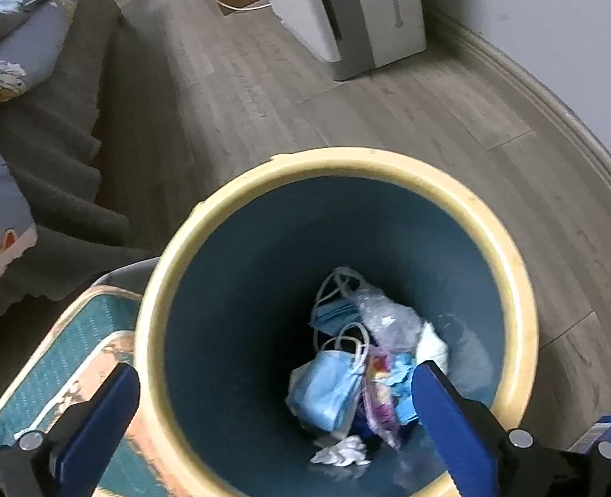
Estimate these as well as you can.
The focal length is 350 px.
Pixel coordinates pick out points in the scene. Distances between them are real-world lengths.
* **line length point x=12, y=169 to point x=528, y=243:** 73.3 centimetres.
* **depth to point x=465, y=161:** 51.8 centimetres.
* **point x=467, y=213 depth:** 20.3 centimetres.
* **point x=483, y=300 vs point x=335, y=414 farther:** Point x=335, y=414.
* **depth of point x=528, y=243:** 43.4 centimetres.
